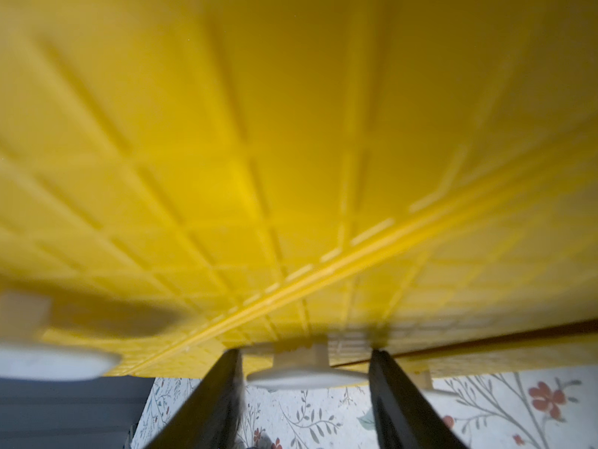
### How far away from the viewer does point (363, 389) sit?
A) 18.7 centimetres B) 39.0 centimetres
A

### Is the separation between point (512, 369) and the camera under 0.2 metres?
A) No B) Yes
B

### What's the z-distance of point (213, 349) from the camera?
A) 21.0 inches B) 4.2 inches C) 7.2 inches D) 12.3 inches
B

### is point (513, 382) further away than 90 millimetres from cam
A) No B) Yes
B

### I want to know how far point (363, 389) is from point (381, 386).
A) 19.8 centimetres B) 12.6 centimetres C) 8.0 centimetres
B

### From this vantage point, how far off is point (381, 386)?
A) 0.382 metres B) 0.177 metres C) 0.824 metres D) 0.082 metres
D

